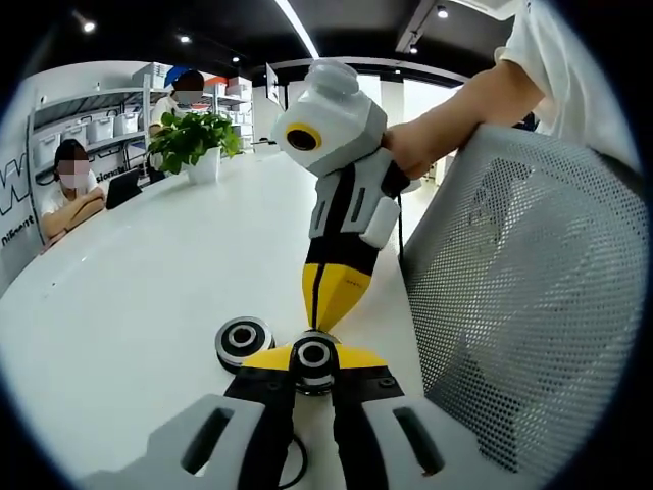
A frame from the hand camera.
Input: If you stretched a string from the spot at pixel 302,195 straight to the spot at pixel 300,300, how long would it be?
Output: distance from the spot at pixel 302,195 to the spot at pixel 300,300 is roughly 33.0 cm
Input: Please report the distance between the lens and the spot at pixel 198,297.
Output: The spot at pixel 198,297 appears at a camera distance of 18.9 cm.
Input: I'd like the distance from the camera to the spot at pixel 139,251.
Output: In this image, the depth of the spot at pixel 139,251 is roughly 26.9 cm.
Input: Is it the case that the spot at pixel 300,300 lies farther from the camera than the spot at pixel 302,195?
Output: no
Input: Which of these is closer to the viewer: the spot at pixel 444,237 or the spot at pixel 355,336?
Output: Between the spot at pixel 444,237 and the spot at pixel 355,336, the one closer to the camera is the spot at pixel 355,336.
